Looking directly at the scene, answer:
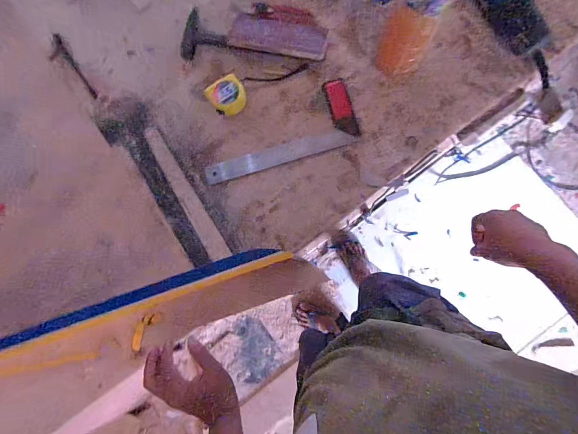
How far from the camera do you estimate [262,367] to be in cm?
129.5

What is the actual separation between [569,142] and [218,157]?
1431 mm

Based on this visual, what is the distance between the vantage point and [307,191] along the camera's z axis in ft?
2.05

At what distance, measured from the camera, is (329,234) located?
1359mm

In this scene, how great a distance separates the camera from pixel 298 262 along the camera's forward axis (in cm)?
135.0

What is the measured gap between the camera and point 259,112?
0.63 metres

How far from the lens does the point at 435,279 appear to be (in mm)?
1298

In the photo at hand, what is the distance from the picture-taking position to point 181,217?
2.037ft

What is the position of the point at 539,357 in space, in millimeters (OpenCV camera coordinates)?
(919, 517, 1215)

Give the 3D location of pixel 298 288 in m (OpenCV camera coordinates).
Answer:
(0.039, 0.288, 1.327)

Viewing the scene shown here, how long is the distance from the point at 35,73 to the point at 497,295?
5.038 feet

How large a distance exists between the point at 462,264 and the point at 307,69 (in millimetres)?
1030

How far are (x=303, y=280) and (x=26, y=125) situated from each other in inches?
39.14

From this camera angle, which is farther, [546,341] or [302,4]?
[546,341]

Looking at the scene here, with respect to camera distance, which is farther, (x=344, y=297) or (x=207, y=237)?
(x=344, y=297)

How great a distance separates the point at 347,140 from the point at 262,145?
0.16 meters

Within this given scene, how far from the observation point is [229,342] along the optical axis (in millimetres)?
1319

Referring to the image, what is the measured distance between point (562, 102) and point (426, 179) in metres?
0.66

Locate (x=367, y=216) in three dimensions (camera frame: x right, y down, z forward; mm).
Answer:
(315, -3, 1332)

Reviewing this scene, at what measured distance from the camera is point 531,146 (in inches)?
52.12

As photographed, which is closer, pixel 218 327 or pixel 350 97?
pixel 350 97
